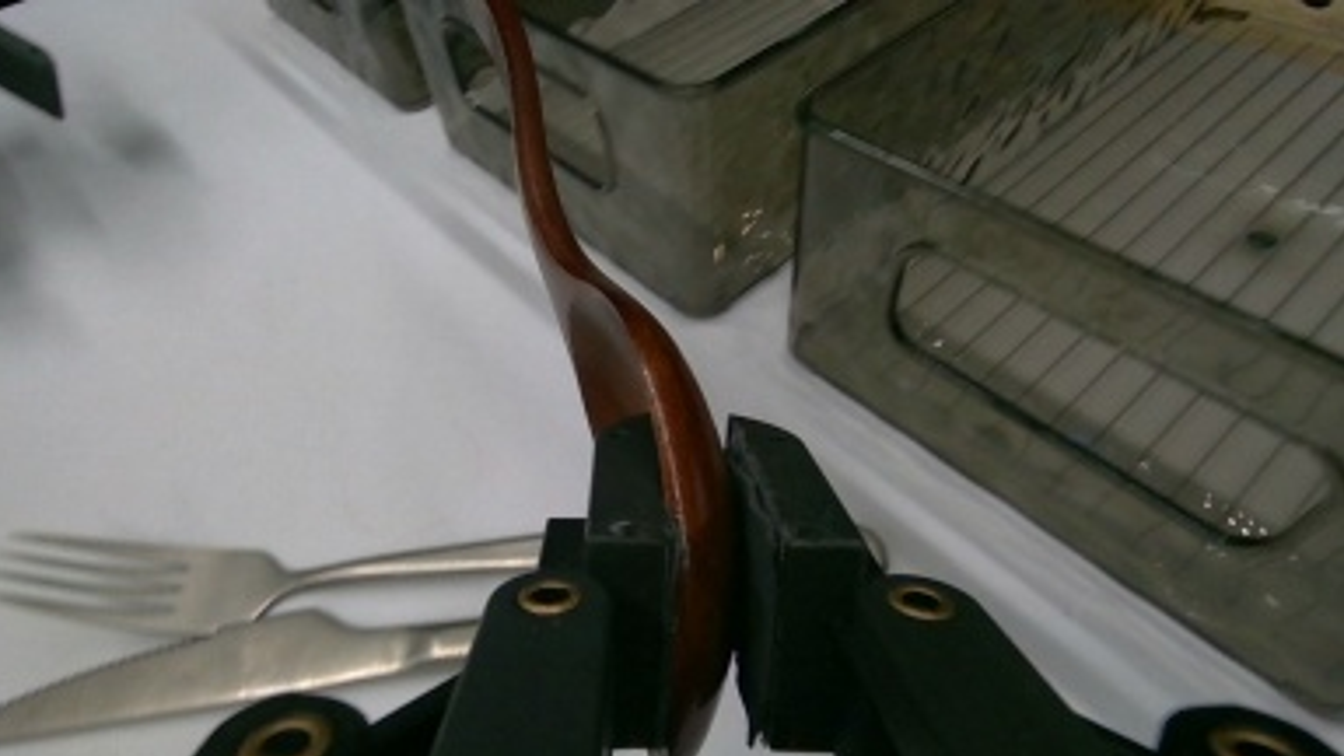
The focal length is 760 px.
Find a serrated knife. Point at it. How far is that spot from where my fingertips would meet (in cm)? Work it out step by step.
Where the fingertips would meet: at (674, 478), depth ≈ 11.2 cm
Serrated knife: at (299, 652), depth ≈ 18.2 cm
Forward = object depth - fingertip depth = 18.2 - 11.2 = 7.0 cm
Right of the fingertips ≈ -8.5 cm
Down from the fingertips ≈ 4.7 cm
Distance = √(forward² + right² + down²) = √(7.0² + (-8.5)² + 4.7²) = 12.0 cm
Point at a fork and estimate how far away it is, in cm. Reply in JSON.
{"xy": [145, 586], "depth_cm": 20.1}
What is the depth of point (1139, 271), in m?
0.124
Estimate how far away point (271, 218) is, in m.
0.294
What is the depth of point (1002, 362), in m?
0.208
